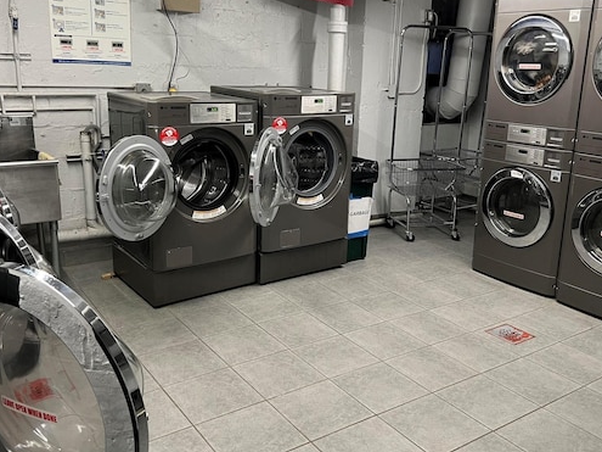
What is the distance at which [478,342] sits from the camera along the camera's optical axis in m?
3.72

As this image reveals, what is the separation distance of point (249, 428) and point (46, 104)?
10.1 feet

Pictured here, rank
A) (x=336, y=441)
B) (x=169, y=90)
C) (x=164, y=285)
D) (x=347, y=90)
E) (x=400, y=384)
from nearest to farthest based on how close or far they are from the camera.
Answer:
(x=336, y=441), (x=400, y=384), (x=164, y=285), (x=169, y=90), (x=347, y=90)

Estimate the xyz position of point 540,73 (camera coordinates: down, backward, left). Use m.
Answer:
(-1.14, -4.23, -1.79)

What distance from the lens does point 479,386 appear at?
3217 mm

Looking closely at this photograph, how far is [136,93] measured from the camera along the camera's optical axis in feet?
14.7

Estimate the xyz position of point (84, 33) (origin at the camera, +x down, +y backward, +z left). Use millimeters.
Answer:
(-1505, -4526, 1692)

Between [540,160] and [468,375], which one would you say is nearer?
[468,375]

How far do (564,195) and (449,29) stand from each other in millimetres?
2626

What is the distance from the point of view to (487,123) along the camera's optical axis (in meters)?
4.62

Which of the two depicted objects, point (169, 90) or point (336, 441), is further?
point (169, 90)

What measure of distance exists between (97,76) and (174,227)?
1593 mm

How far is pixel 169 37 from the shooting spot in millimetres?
4919

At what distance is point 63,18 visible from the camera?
4417mm

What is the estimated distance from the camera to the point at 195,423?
2.86 m

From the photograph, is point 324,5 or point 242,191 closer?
point 242,191

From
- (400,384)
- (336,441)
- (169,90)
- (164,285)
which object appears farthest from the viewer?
(169,90)

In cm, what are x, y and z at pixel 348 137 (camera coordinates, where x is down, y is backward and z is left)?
(-73, -470, -39)

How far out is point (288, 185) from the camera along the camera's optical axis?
4.21 m

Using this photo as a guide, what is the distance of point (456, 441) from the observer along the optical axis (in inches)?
108

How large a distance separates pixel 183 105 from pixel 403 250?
8.78ft

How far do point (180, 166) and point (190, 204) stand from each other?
0.94ft

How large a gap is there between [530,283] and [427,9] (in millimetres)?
3201
